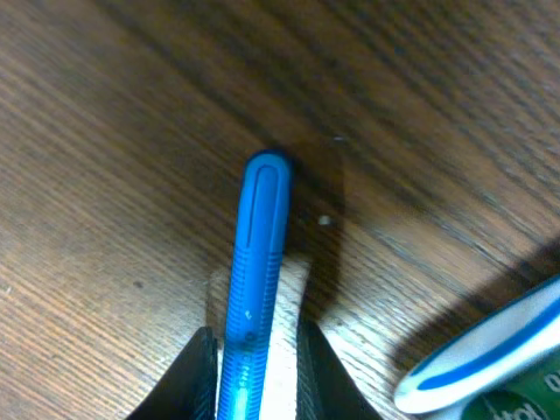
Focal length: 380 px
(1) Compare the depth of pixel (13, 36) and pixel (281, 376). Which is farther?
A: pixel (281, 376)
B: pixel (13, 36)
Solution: A
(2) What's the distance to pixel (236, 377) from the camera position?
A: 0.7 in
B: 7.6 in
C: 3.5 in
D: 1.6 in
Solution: C
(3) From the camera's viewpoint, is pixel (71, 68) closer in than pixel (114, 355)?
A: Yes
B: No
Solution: A
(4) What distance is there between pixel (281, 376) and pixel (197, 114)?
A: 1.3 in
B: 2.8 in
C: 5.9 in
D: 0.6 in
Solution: B
